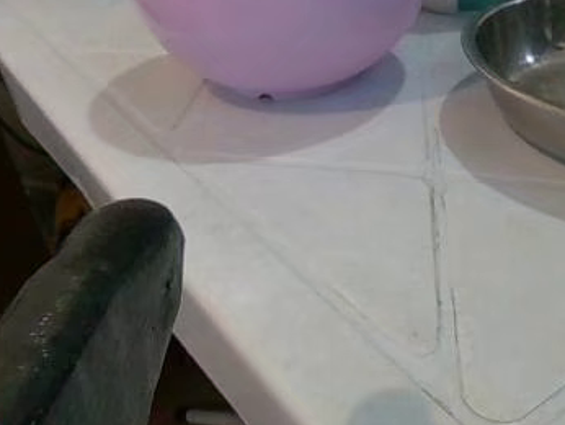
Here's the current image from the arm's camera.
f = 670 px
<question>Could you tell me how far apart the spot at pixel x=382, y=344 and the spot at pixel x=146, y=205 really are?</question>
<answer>3.8 inches</answer>
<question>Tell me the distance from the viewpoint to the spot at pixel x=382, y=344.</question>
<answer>6.9 inches</answer>
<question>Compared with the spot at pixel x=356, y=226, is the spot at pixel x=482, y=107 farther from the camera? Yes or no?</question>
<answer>yes</answer>
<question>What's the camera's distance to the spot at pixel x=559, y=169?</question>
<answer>9.2 inches</answer>
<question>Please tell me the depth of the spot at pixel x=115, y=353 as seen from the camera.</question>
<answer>3.0 inches</answer>
